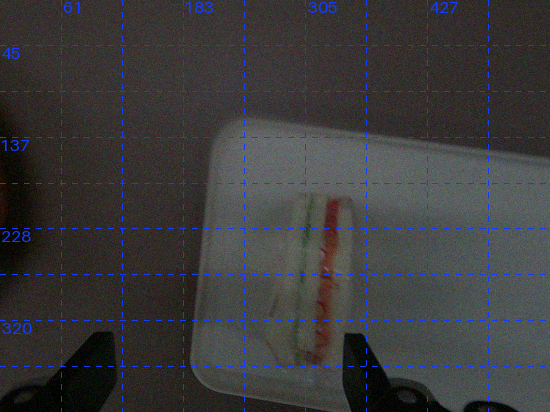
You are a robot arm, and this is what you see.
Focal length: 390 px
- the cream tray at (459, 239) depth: 13.6 inches.
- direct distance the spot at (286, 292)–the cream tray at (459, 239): 6.5 inches.
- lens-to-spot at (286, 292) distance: 11.7 inches.
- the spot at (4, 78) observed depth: 13.6 inches.
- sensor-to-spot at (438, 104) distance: 13.0 inches.
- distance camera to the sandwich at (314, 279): 11.7 inches.
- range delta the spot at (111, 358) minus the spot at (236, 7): -7.3 inches.
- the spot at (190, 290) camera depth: 14.6 inches.
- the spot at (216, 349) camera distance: 14.9 inches.
